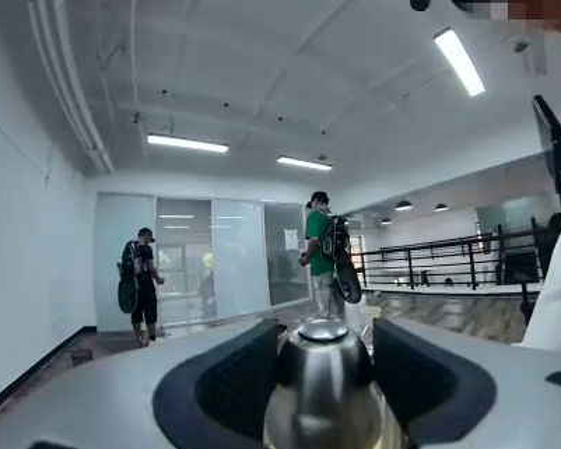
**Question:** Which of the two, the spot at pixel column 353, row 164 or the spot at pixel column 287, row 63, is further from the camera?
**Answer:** the spot at pixel column 353, row 164

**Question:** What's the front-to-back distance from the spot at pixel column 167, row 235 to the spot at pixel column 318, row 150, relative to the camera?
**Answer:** about 3.3 ft

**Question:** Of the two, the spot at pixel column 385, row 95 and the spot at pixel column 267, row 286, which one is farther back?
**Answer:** the spot at pixel column 267, row 286

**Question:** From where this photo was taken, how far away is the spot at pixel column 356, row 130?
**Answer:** about 14.2 ft

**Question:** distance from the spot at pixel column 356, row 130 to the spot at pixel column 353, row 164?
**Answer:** about 3.3 ft

